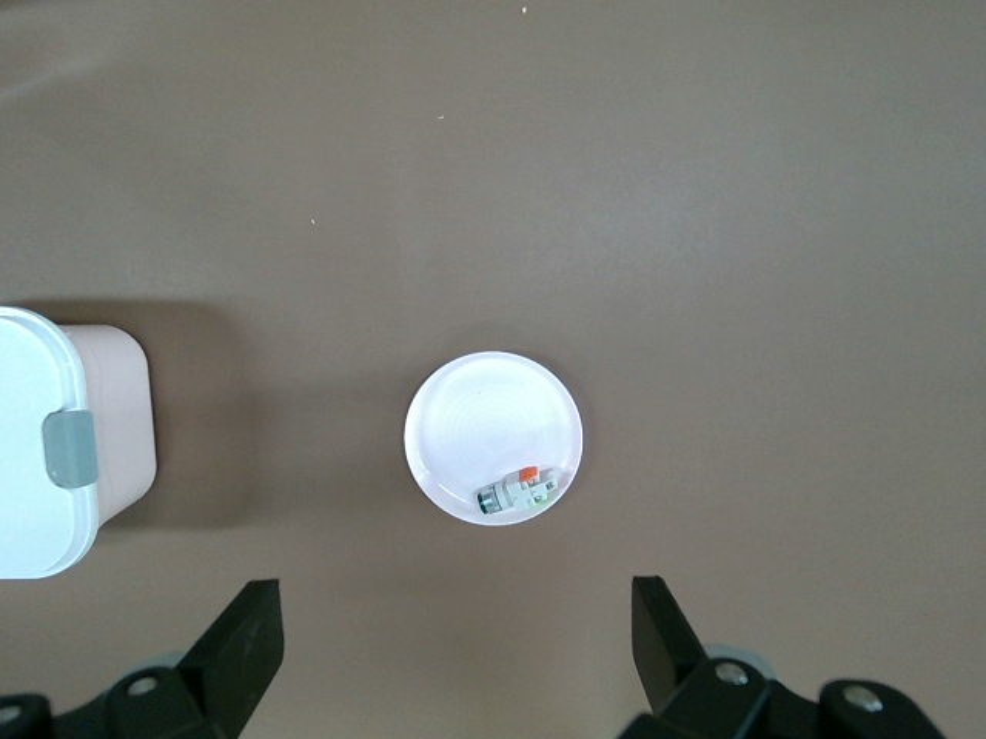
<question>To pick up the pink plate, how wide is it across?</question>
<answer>18.5 cm.</answer>
